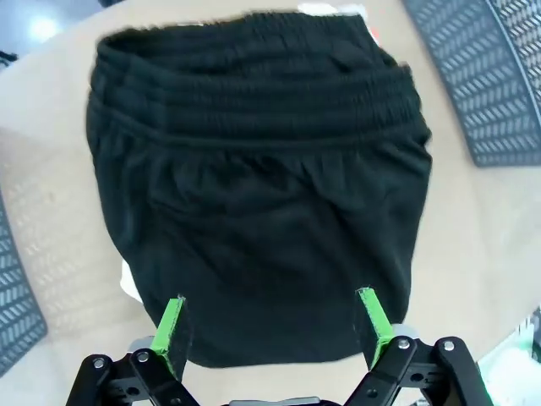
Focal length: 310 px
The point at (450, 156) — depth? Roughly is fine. 31 cm
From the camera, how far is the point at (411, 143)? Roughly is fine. 14 cm
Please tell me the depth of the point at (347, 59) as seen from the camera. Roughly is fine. 13 cm
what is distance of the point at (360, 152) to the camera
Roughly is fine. 14 cm
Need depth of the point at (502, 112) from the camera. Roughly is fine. 24 cm
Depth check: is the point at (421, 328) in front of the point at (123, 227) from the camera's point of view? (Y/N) N
